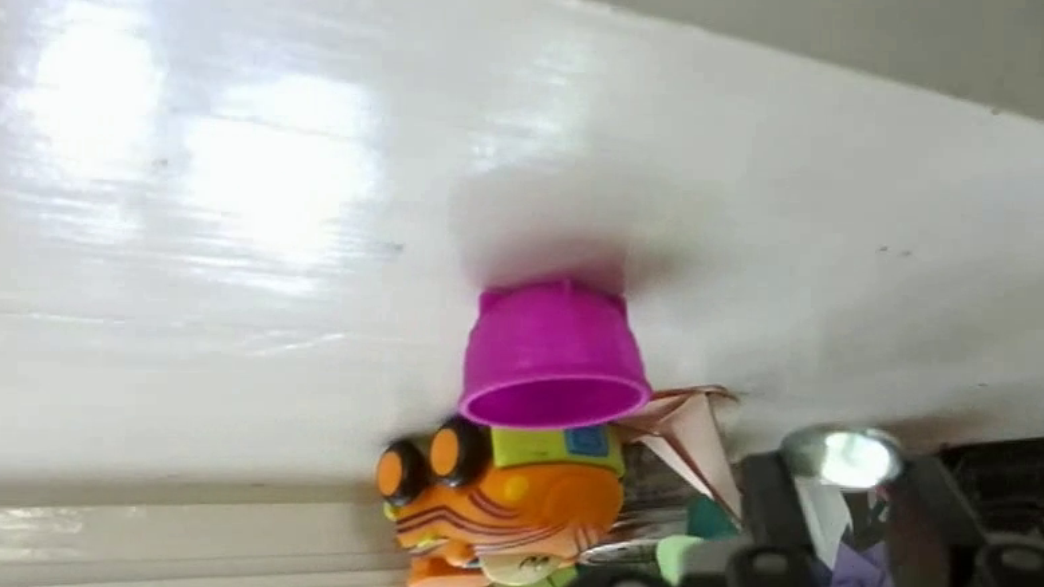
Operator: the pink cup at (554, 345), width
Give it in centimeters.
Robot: That'd be about 5.1 cm.
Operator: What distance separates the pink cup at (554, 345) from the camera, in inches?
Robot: 11.0 in from the camera.
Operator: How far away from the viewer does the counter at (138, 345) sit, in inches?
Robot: Roughly 12.2 in.
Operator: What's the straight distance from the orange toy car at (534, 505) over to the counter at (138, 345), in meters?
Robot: Around 0.167 m.
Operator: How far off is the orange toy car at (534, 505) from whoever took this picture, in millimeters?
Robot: 419 mm.
